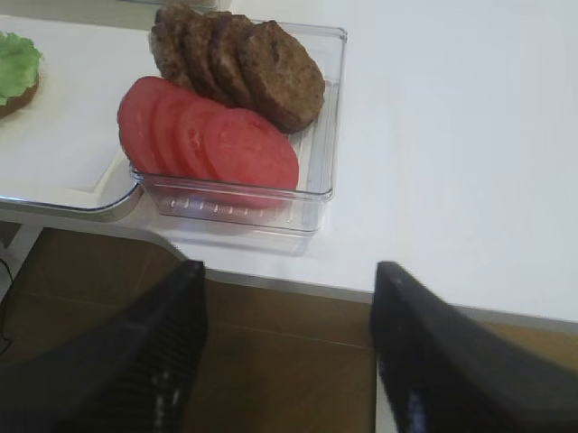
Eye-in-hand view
Must the jaws be moved left so they line up with the green lettuce leaf near (x=21, y=56)? True or false?
Answer:
true
From the fingertips, how far forward (along the gripper axis) is the green lettuce leaf near (x=21, y=56)?
Answer:
12.0 inches
how far is the green lettuce leaf near (x=21, y=56) off the gripper line vertically in the hand cam
Answer:
up: 1.7 inches
